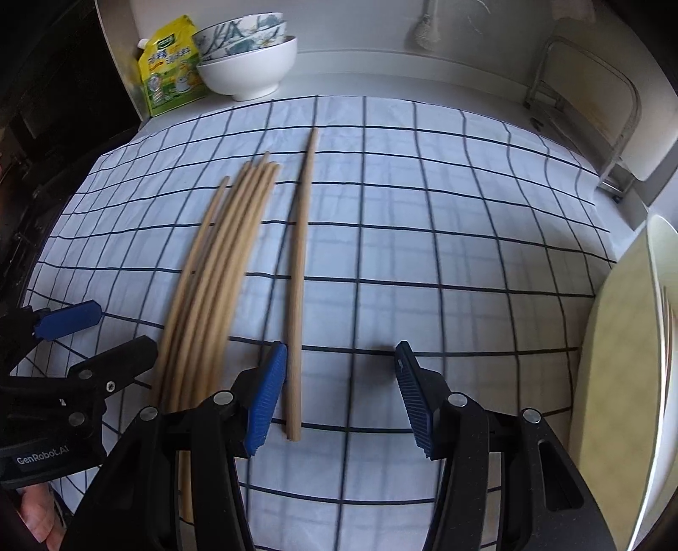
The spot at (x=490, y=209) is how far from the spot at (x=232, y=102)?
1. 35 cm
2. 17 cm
1. 35 cm
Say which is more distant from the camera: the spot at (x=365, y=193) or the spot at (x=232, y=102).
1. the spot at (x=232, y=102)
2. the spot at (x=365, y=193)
1. the spot at (x=232, y=102)
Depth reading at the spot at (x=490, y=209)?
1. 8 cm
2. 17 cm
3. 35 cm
2. 17 cm
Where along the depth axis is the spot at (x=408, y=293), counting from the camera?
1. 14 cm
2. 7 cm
1. 14 cm
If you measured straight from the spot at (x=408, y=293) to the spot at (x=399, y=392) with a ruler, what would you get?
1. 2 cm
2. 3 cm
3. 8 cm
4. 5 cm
4. 5 cm
